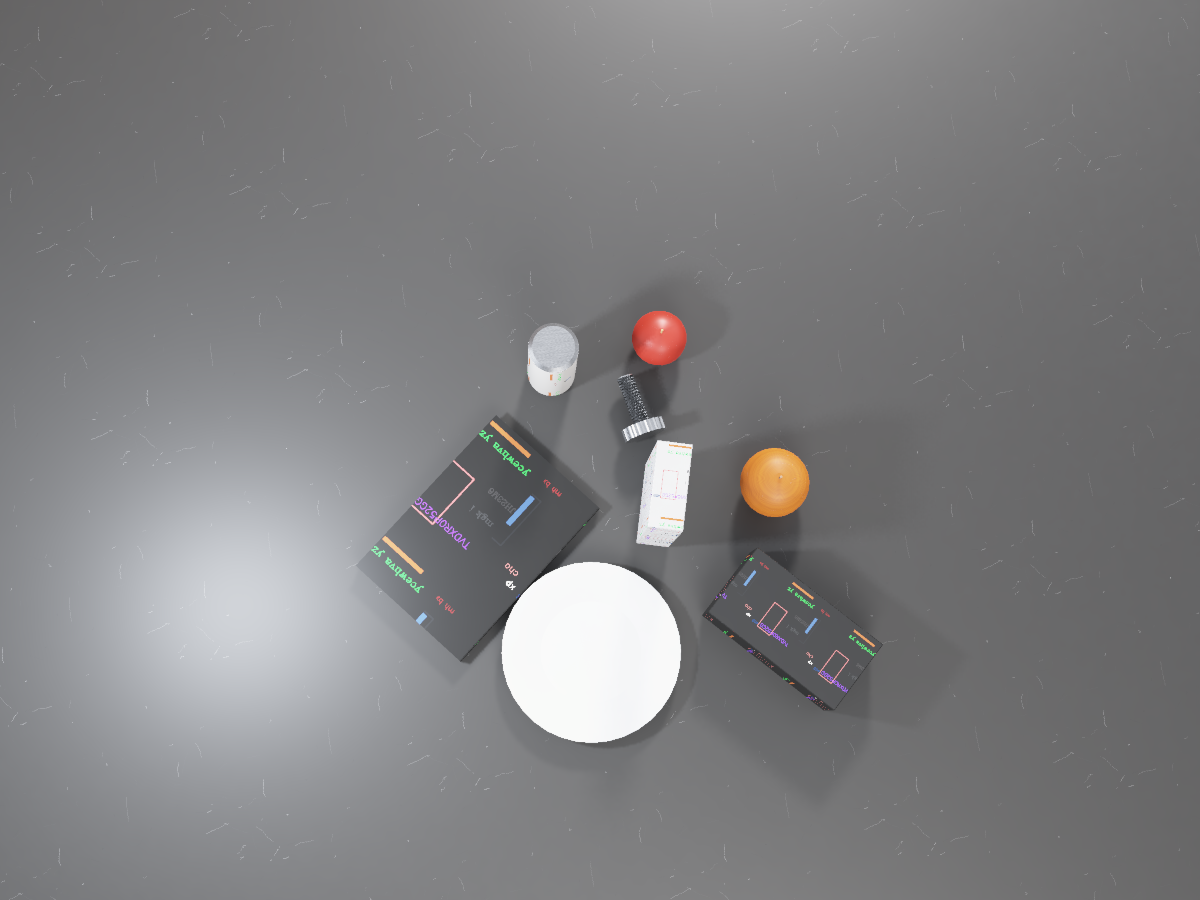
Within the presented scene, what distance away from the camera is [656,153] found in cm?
183.5

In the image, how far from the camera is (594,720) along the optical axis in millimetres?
1717

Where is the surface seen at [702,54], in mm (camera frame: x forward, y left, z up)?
(1857, -120, 462)

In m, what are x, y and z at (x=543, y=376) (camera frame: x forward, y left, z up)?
(1.684, 0.060, 0.078)

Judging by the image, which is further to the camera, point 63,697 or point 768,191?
point 768,191

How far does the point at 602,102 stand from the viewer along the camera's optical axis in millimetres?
1842

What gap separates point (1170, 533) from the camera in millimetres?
1793

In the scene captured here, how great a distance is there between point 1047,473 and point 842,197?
1.287ft

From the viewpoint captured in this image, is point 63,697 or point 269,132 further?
point 269,132

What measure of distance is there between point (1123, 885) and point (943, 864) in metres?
0.198

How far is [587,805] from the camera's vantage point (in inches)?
67.48

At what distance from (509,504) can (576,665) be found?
190 millimetres

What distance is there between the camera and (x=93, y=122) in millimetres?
1808

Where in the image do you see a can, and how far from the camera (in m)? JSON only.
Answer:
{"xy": [552, 359], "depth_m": 1.653}

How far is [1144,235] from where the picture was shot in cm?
184.8

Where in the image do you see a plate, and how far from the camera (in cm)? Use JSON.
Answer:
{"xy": [591, 652], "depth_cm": 173.6}

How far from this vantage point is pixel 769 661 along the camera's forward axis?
5.568 feet

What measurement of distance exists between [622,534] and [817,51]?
61.5cm
